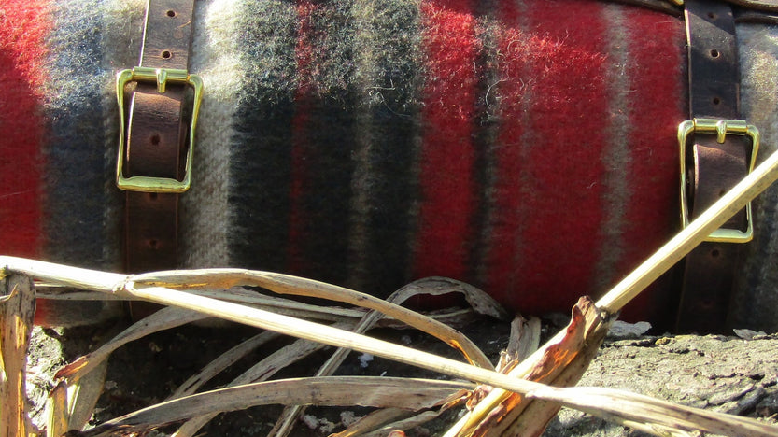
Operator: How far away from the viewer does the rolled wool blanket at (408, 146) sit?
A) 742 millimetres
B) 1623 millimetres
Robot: A
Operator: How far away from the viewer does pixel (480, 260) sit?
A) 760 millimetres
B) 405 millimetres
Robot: A
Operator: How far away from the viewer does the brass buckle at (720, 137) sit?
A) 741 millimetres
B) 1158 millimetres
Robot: A
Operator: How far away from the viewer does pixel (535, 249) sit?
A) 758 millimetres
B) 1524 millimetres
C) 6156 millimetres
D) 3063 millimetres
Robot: A
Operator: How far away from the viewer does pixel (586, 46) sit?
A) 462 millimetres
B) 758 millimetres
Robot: B
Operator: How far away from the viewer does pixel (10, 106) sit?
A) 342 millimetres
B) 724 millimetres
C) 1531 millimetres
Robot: B
